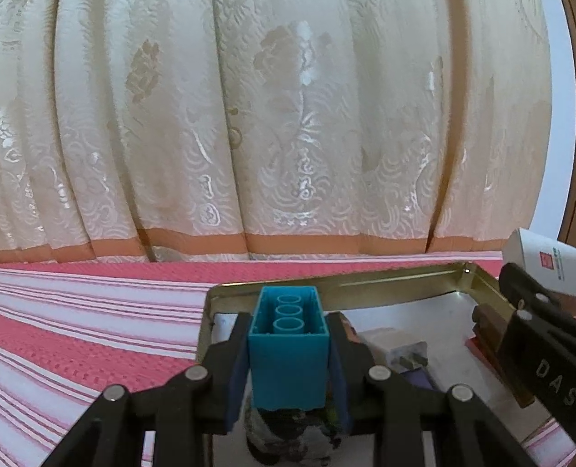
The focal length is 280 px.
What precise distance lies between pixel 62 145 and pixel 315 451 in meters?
0.424

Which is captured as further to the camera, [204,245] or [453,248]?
[453,248]

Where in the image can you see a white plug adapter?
(401, 346)

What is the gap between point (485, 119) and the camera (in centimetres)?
29.0

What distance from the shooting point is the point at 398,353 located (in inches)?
6.39

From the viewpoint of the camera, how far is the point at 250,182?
34.4 cm

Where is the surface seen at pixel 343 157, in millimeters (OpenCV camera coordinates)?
(68, -93, 325)

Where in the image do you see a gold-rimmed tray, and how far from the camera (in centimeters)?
(387, 282), 26.4 centimeters

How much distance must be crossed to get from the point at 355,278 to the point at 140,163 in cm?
30.9

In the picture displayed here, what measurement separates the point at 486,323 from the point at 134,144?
1.461ft

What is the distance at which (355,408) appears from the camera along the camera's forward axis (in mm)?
63

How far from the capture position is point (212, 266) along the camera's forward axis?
1.177ft

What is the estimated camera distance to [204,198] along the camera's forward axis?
33.6cm

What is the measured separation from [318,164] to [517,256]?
0.249 m

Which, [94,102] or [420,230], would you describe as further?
[420,230]

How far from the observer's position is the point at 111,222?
331 mm

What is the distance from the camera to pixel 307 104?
297 mm

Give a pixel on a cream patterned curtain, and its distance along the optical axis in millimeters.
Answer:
[204, 99], 279 millimeters

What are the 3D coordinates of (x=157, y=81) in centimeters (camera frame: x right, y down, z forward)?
(-15.4, -18.4, 27.0)

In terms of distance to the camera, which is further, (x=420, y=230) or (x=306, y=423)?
(x=420, y=230)

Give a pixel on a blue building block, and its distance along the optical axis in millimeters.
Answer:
[288,349], 97 millimeters
